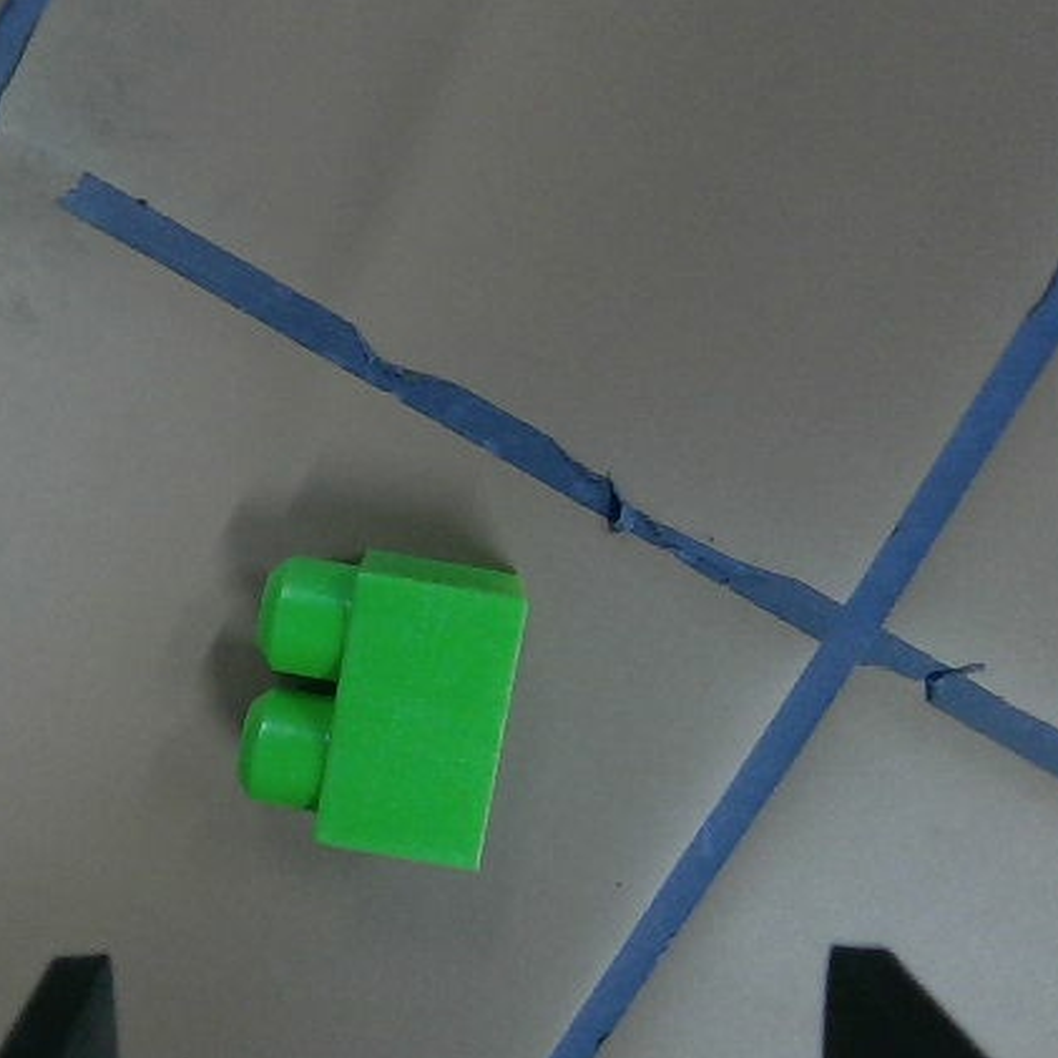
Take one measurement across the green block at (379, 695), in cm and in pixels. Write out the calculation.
Physical size: about 6.5 cm
Endpoints: (353, 846), (403, 557)
Size in the image = sqrt((403 - 353)^2 + (846 - 557)^2) = 293 px
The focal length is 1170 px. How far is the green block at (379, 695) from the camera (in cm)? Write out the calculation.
Distance = focal length * physical size / size in the image = 1170 * 6.5 / 293 = 26.0 cm
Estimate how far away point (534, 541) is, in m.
0.279
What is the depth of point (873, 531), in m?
0.274
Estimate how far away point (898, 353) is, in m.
0.267
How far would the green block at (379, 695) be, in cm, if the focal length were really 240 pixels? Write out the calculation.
Distance = focal length * physical size / size in the image = 240 * 6.5 / 293 = 5.3 cm
